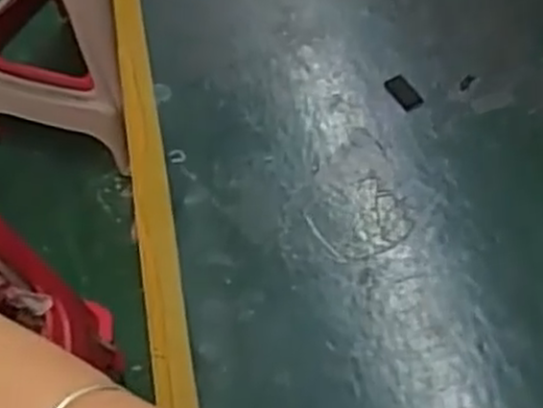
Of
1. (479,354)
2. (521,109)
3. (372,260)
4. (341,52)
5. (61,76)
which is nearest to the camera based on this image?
(479,354)

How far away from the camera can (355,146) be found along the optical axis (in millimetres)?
359

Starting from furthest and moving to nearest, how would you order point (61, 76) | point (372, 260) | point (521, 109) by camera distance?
point (61, 76)
point (521, 109)
point (372, 260)

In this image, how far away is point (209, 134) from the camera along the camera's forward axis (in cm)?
38.0

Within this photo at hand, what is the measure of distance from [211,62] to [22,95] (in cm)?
91.1

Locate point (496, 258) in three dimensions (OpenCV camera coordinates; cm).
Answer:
(9.5, 2.3, 30.8)

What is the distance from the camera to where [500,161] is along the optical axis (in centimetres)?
33.8

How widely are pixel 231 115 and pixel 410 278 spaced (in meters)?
0.134

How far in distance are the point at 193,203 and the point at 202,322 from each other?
0.204ft

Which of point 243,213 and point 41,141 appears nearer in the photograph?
point 243,213

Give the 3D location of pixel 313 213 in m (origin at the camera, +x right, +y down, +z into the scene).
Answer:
(0.019, 0.004, 0.341)

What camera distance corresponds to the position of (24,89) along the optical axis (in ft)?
4.070

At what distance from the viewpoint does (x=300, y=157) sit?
360 mm

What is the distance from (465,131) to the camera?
354mm

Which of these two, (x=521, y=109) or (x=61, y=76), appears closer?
(x=521, y=109)

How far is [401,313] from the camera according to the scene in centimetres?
30.2

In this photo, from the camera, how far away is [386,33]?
0.406m

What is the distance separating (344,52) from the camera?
0.400 metres

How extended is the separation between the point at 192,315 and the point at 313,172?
0.087 metres

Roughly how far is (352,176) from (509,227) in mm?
78

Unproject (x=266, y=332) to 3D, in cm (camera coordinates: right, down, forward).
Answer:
(-0.2, 5.2, 30.9)

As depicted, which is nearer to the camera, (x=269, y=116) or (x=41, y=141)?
(x=269, y=116)
